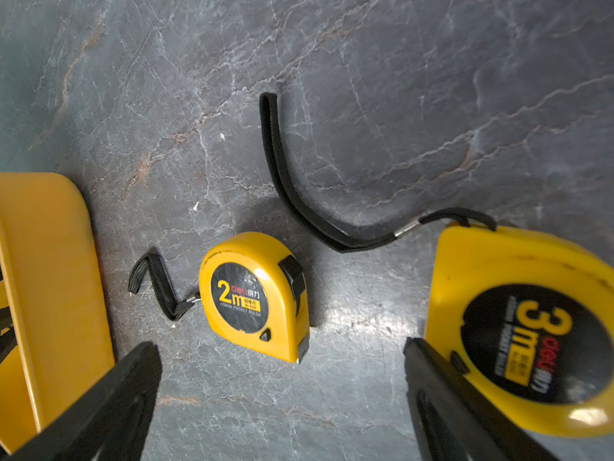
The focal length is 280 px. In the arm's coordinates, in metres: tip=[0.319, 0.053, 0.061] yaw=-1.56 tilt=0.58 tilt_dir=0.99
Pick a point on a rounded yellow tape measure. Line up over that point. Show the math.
Rounded yellow tape measure: pixel (549, 328)
Where the gripper would land: (332, 296)
Gap right in the picture ≈ 0.074 m
Gap up in the picture ≈ 0.020 m (measured parallel to the ground, though from here the point appears below the landing spot)
Picture right, in the arm's axes = (cos(yaw), sin(yaw)) = (cos(-1.56), sin(-1.56)) = (0.011, -1.000)
Picture up, in the arm's axes = (-sin(yaw), cos(yaw)) = (1.000, 0.011)
Move = gap right · picture right + gap up · picture up = 0.074 · (0.011, -1.000) + 0.020 · (1.000, 0.011) = (0.021, -0.074) m
Target = tip + move = (0.319, 0.053) + (0.021, -0.074) = (0.340, -0.021) m
Length of the move = √(0.021² + (-0.074)²) = 0.077 m
Lined up before the move (within 0.02 m)? 0.077 ≥ 0.02, so no
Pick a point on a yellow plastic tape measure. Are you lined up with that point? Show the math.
Yellow plastic tape measure: pixel (253, 286)
Where the gripper would land: (332, 296)
Gap right in the picture ≈ -0.031 m
Gap up in the picture ≈ 0.008 m
Picture right, in the arm's axes = (cos(yaw), sin(yaw)) = (cos(-1.56), sin(-1.56)) = (0.011, -1.000)
Picture up, in the arm's axes = (-sin(yaw), cos(yaw)) = (1.000, 0.011)
Move = gap right · picture right + gap up · picture up = -0.031 · (0.011, -1.000) + 0.008 · (1.000, 0.011) = (0.008, 0.031) m
Target = tip + move = (0.319, 0.053) + (0.008, 0.031) = (0.327, 0.084) m
Length of the move = √(0.008² + 0.031²) = 0.032 m
Lined up (within 0.02 m)? 0.032 ≥ 0.02, so no
